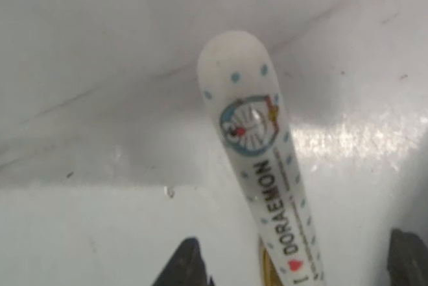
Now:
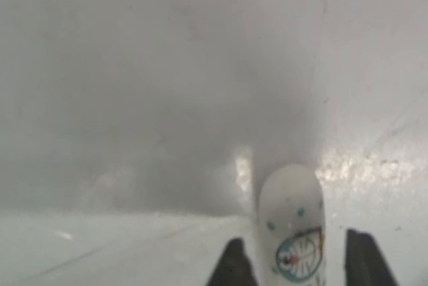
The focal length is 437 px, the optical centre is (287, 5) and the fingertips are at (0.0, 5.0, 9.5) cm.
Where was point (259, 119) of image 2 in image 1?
out of view
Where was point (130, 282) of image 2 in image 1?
[128, 127]
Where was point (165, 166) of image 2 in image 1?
[152, 1]
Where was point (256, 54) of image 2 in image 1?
out of view
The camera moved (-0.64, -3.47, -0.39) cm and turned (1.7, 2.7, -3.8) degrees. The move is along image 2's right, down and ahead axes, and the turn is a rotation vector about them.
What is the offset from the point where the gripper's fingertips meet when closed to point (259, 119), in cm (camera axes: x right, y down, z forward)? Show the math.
Match in image 1: out of view, so can't triangulate
Depth by eye: about 10.1 cm
Right of the camera = (x - centre x) * depth / focal length = (259 - 287) * 10.1 / 437 = -0.6 cm
Down from the camera = (y - centre y) * depth / focal length = (119 - 5) * 10.1 / 437 = 2.6 cm
Offset = (right, down, depth) - fingertips = (-0.6, 2.6, 10.1) - (0.0, 5.0, 9.5) = (-0.6, -2.4, 0.6) cm
Between the fingers? no
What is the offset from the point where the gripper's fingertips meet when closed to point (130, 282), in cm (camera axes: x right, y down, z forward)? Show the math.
Match in image 1: (128, 127)
Lens distortion: small
Corrected for the turn = (128, 127) rotated by (-1.7, -2.7, 3.8) degrees = (94, 132)
Parallax in y = 132 - 282 = -150 px
Pixels from centre = 132 - 5 = 127 px
Depth = (focal length * move down - pixels from centre * move ahead) / parallax = (437 * (-3.47) - 127 * (-0.39)) / (-150) = (-1516.39 - (-49.53)) / (-150) = -1466.86 / (-150) = 9.8 cm
Right of the camera: about -3.6 cm
Down from the camera: about 5.8 cm
Offset = (right, down, depth) - fingertips = (-3.6, 5.8, 9.8) - (0.0, 5.0, 9.5) = (-3.6, 0.8, 0.3) cm
Between the fingers? maybe
